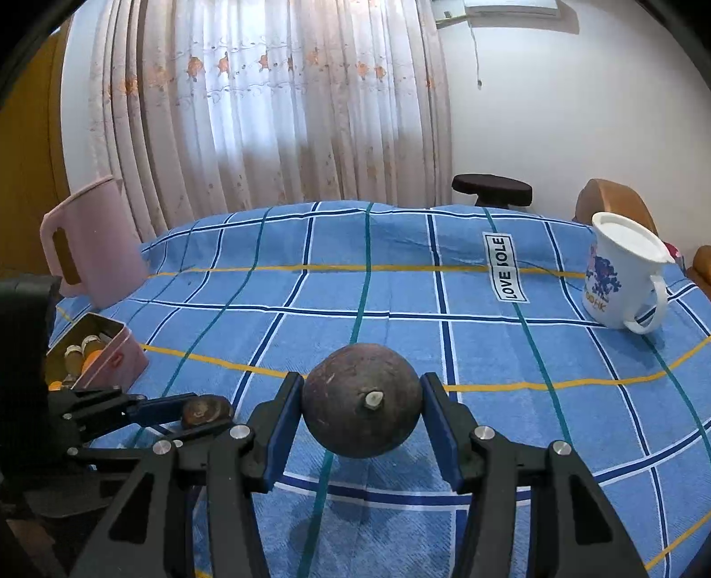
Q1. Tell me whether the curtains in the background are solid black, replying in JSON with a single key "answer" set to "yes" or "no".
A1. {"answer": "no"}

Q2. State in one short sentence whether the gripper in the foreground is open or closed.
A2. The gripper's jaws are open, with a gap between them.

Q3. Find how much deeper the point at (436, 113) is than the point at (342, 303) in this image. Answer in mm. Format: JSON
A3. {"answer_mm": 1557}

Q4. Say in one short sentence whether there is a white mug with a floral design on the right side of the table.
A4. Yes, a white mug with a floral design is on the right side of the table.

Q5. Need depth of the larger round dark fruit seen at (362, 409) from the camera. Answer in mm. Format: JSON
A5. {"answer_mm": 89}

